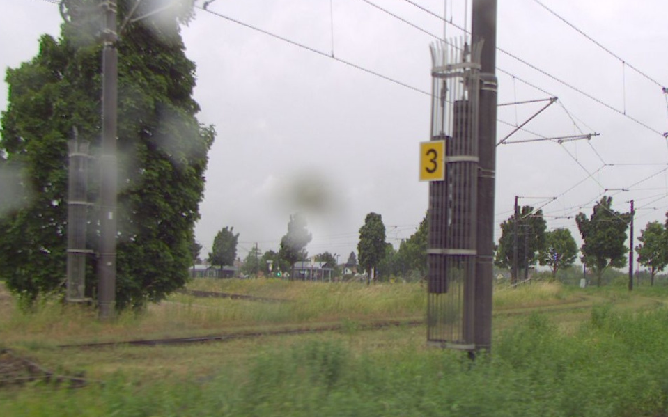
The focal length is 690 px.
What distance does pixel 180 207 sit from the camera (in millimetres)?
19003

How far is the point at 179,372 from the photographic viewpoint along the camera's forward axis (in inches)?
269

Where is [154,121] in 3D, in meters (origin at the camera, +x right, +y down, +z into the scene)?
(-4.91, -2.27, 19.21)

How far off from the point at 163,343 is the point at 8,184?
10703 millimetres

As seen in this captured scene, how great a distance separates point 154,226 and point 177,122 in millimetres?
3192

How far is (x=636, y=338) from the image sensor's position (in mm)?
9172

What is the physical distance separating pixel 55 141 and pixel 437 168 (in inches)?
511

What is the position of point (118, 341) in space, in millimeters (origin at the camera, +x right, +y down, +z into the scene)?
(-3350, 1980, 10578)

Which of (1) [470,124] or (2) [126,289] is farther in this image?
(2) [126,289]

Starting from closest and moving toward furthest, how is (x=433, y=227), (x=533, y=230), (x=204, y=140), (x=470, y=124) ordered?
(x=470, y=124) → (x=204, y=140) → (x=433, y=227) → (x=533, y=230)

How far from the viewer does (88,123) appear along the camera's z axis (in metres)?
17.7

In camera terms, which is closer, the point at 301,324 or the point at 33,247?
the point at 301,324

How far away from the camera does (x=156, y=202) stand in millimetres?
18089

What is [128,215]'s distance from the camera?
18.0 m

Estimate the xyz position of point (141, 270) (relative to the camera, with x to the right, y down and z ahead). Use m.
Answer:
(-5.10, 1.58, 18.22)

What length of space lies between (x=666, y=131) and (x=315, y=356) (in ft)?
57.1

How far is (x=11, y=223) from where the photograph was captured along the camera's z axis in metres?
17.7

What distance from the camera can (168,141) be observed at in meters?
18.7

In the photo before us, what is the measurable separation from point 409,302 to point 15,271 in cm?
1091

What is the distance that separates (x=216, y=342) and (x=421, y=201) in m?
4.66

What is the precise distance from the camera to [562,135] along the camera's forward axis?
24.0 meters

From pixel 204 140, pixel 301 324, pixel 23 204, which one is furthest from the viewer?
pixel 204 140

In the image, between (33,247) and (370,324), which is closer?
(370,324)
